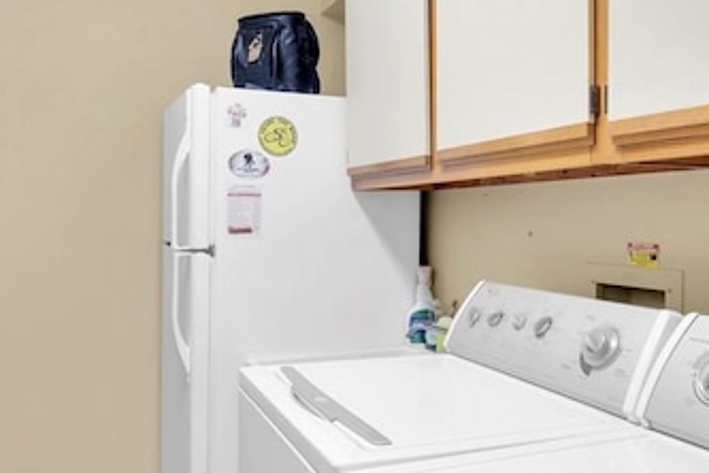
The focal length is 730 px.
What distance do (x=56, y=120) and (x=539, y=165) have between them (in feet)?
7.18

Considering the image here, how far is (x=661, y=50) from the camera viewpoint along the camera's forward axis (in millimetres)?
1084

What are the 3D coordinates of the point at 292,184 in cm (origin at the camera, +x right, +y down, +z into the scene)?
(-19, -16, 235)

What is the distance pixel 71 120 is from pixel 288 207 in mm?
1143

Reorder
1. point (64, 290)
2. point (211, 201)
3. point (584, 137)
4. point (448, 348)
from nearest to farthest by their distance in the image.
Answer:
1. point (584, 137)
2. point (448, 348)
3. point (211, 201)
4. point (64, 290)

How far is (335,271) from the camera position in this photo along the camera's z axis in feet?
7.86

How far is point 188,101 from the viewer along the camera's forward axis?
2306mm

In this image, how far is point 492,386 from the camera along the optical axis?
148cm

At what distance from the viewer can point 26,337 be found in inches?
115

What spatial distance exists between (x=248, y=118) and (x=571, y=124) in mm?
1261

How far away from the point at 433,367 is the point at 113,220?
179cm

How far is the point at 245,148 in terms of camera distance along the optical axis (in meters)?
2.30

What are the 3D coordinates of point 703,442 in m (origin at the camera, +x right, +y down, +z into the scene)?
(0.52, 0.31, 1.05)

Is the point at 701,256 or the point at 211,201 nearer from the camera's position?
the point at 701,256

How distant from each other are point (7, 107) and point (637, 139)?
2498mm

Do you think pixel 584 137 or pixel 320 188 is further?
pixel 320 188

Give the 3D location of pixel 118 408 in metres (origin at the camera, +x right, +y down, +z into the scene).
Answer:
(-0.94, 0.69, 3.01)

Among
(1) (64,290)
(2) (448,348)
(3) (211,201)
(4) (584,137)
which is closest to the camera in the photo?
(4) (584,137)

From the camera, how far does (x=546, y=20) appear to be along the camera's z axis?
1.34 m

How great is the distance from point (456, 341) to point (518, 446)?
684 millimetres

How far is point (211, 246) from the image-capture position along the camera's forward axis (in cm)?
227

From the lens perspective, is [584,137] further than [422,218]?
No

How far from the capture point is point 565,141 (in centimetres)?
129
